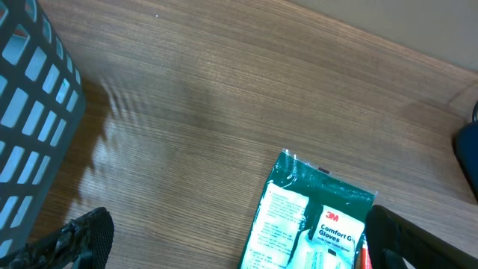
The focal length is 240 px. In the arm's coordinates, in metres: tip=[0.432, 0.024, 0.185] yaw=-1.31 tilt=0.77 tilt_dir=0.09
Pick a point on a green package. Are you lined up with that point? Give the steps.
Green package: pixel (306, 234)
Going straight down, the gripper lands at: (210, 213)
Error right in the picture ≈ 0.111 m
Error up in the picture ≈ -0.022 m
Picture right, in the arm's axes = (cos(yaw), sin(yaw)) = (cos(-1.31), sin(-1.31)) = (0.258, -0.966)
Picture up, in the arm's axes = (-sin(yaw), cos(yaw)) = (0.966, 0.258)
Move = error right · picture right + error up · picture up = 0.111 · (0.258, -0.966) + (-0.022) · (0.966, 0.258) = (0.007, -0.113) m
Target = tip + move = (0.432, 0.024) + (0.007, -0.113) = (0.439, -0.089) m
Length of the move = √(0.007² + (-0.113)²) = 0.113 m
Lined up (within 0.02 m)? 0.113 ≥ 0.02, so no
